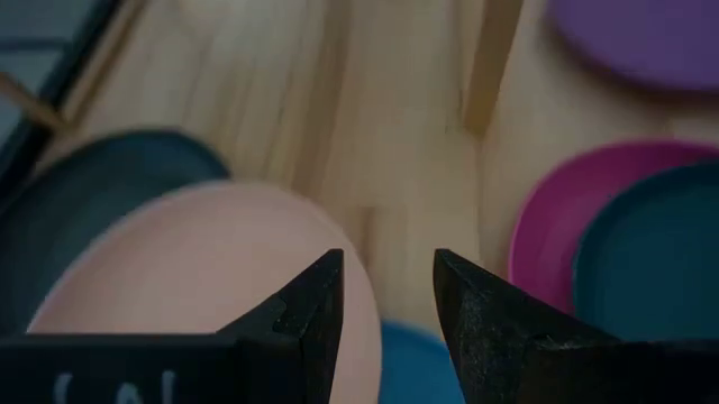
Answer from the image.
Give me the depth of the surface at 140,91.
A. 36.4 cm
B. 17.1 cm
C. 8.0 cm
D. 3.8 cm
A
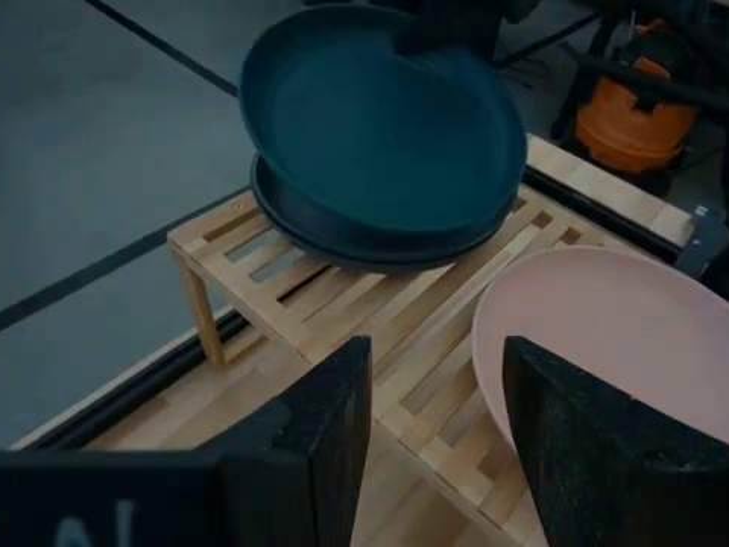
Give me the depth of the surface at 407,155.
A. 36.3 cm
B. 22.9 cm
A
